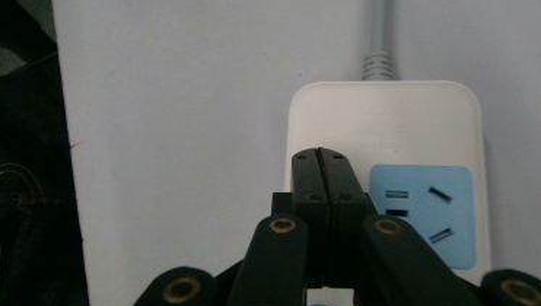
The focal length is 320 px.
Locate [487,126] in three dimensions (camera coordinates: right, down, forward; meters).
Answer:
(0.094, -0.012, 0.132)

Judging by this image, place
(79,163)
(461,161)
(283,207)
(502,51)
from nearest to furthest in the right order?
(283,207), (461,161), (502,51), (79,163)

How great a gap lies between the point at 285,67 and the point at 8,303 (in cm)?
30.1

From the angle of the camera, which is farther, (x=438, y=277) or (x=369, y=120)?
(x=369, y=120)

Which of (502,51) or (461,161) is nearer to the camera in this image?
(461,161)

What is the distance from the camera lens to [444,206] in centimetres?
10.4

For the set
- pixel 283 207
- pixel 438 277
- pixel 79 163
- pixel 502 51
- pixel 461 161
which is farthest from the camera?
pixel 79 163

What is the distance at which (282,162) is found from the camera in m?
0.149

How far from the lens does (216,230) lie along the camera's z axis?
0.491ft

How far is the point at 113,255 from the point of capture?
15.9 cm

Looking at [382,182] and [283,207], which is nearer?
[283,207]

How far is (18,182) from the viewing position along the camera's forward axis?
0.943ft

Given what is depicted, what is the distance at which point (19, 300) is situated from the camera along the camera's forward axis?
27.3cm

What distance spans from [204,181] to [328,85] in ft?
0.249

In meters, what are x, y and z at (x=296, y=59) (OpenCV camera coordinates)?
(0.013, -0.047, 0.159)

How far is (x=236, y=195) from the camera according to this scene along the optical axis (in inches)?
5.94

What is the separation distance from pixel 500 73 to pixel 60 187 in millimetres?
349

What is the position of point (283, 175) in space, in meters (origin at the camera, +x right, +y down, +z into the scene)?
(0.006, 0.011, 0.148)

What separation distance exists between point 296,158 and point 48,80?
34.7 centimetres

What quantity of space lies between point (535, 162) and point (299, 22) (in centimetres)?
12.4

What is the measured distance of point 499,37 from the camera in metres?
0.139

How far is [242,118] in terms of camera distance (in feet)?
0.520

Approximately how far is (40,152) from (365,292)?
33.9cm
